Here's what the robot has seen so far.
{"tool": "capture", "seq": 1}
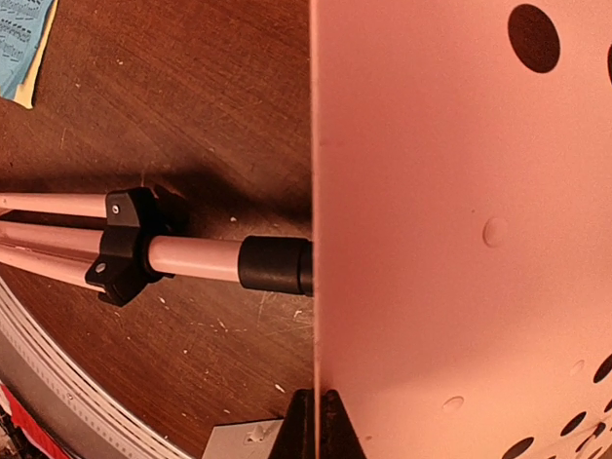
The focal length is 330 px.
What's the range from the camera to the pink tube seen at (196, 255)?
14.3 cm

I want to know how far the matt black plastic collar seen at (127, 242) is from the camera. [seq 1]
14.6 cm

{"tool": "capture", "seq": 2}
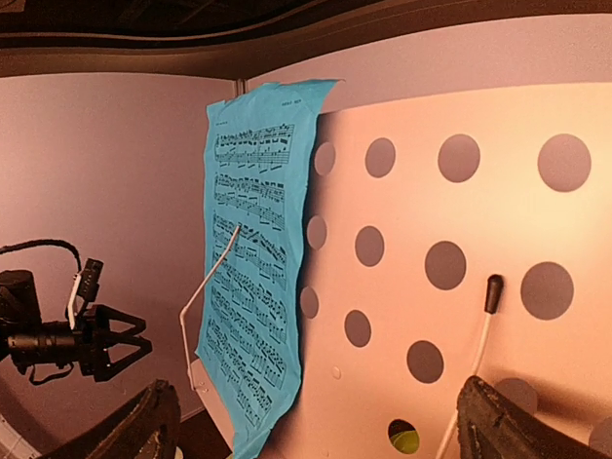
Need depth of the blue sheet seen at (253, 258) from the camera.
25.1 cm

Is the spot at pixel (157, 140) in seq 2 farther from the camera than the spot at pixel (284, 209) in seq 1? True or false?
True

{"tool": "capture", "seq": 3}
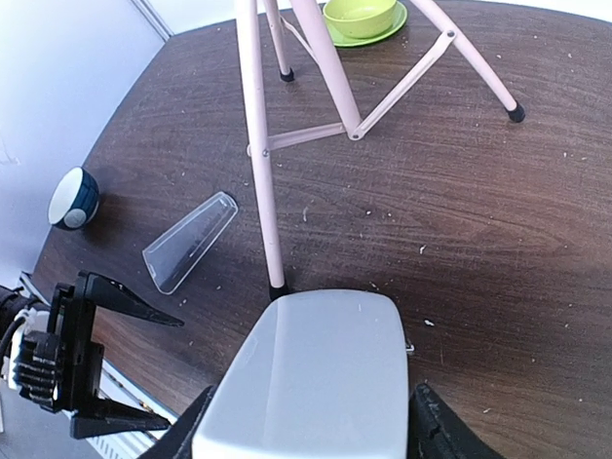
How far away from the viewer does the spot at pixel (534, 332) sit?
22.7 cm

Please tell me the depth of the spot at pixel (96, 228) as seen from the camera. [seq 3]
49.5 cm

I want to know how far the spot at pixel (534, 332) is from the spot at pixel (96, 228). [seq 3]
62.5 cm

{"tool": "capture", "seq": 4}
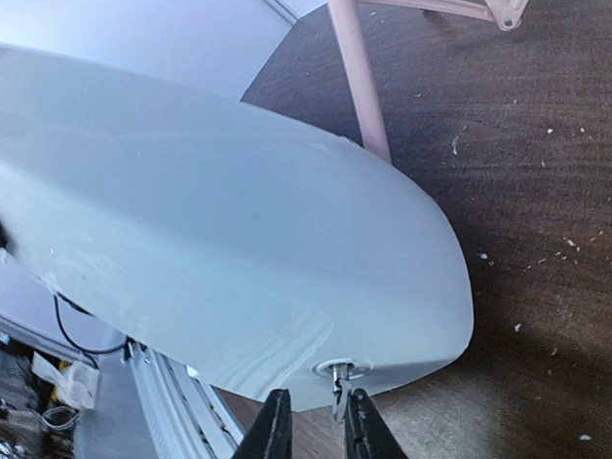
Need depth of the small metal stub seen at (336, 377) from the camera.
8.6 cm

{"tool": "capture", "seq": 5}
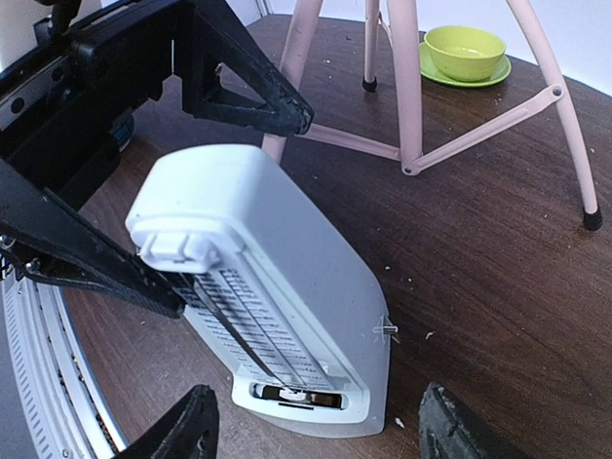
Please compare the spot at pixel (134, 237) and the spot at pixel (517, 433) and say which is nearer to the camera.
The spot at pixel (134, 237)

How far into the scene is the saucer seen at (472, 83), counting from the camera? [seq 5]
37.0 cm

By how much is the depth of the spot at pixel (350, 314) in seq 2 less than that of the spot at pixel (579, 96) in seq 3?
12.5 cm

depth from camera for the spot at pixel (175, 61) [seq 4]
65.3 cm

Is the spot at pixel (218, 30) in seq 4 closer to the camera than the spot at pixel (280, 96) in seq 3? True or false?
False

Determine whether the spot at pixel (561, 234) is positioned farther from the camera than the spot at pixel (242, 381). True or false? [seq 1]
False

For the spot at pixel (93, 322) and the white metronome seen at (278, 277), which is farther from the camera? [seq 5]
The spot at pixel (93, 322)

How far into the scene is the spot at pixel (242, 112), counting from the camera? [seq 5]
15.1 cm

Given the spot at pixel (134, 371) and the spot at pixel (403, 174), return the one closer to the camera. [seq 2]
The spot at pixel (403, 174)

